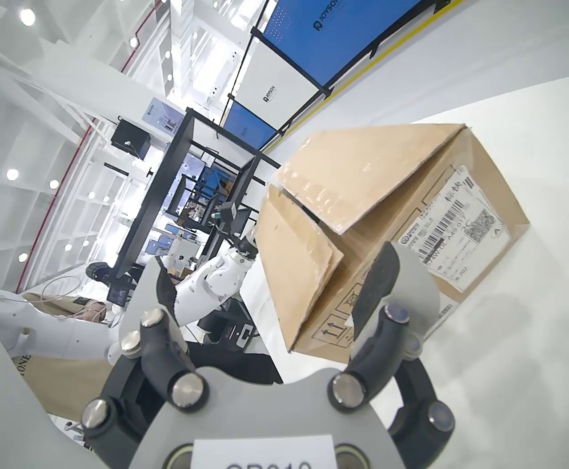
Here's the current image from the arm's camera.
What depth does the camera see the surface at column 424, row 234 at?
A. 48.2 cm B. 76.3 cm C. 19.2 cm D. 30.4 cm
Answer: C
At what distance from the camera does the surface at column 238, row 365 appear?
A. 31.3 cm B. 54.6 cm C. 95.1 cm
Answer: C
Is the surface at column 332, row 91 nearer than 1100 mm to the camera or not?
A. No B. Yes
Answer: A
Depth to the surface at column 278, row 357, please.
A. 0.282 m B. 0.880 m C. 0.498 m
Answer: C
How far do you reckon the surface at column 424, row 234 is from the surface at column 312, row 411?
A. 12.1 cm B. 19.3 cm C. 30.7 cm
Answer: B
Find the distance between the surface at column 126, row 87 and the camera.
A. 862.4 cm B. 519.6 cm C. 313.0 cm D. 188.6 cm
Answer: C
